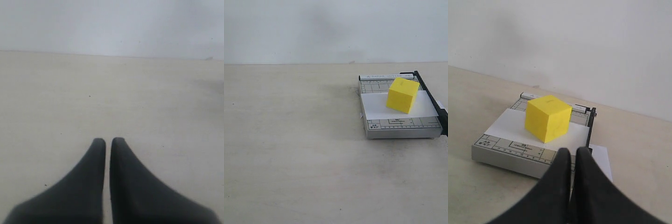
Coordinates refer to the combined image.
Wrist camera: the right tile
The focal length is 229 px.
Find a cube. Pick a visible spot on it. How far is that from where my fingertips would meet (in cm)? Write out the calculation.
Where the fingertips would meet: pixel (573, 163), depth ≈ 12.0 cm
Cube: pixel (548, 118), depth ≈ 39.6 cm
Forward = object depth - fingertip depth = 39.6 - 12.0 = 27.6 cm
Right of the fingertips ≈ -4.5 cm
Down from the fingertips ≈ -0.4 cm
Distance = √(forward² + right² + down²) = √(27.6² + (-4.5)² + (-0.4)²) = 28.0 cm
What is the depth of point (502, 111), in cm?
56.5
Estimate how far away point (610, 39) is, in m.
0.610
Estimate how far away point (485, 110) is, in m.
0.559
